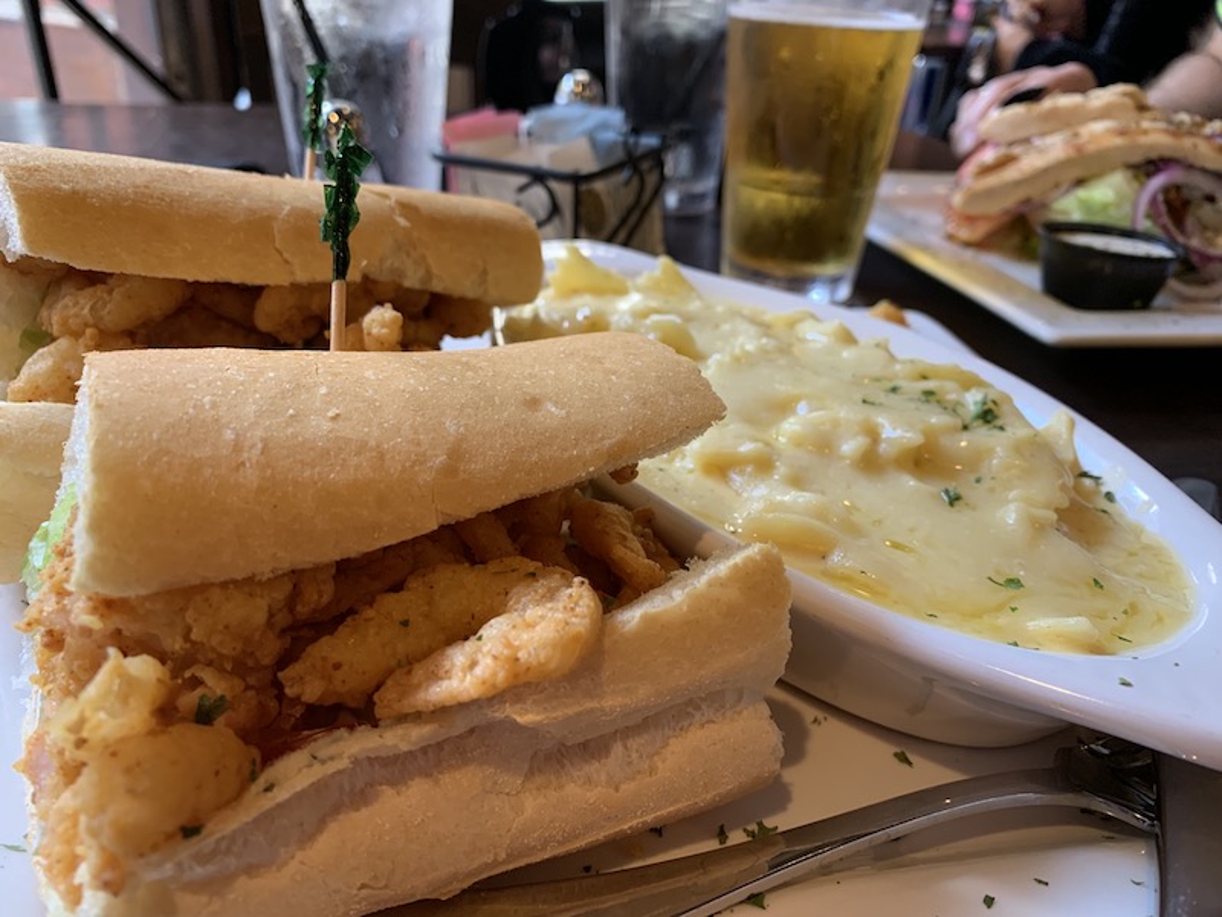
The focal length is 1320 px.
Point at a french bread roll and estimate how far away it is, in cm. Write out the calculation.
Location: (345, 448)
Edges: (80, 489), (712, 393)
Size in the image = √((712 - 80)² + (489 - 393)²) = 639 px
Actual size ≈ 12.0 cm
Distance from the camera = focal length · actual size / size in the image = 1320 · 12.0 / 639 = 24.8 cm
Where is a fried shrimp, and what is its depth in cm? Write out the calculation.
Location: (405, 628)
Edges: (286, 693), (533, 561)
Size in the image = √((533 - 286)² + (693 - 561)²) = 280 px
Actual size ≈ 5.4 cm
Distance from the camera = focal length · actual size / size in the image = 1320 · 5.4 / 280 = 25.5 cm
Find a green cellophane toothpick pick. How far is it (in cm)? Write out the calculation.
Location: (341, 219)
Edges: (335, 349), (345, 124)
Size in the image = √((345 - 335)² + (349 - 124)²) = 225 px
Actual size ≈ 4.7 cm
Distance from the camera = focal length · actual size / size in the image = 1320 · 4.7 / 225 = 27.6 cm
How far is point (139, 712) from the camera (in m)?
0.225
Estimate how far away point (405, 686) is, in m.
0.245
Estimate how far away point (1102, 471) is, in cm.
37.8
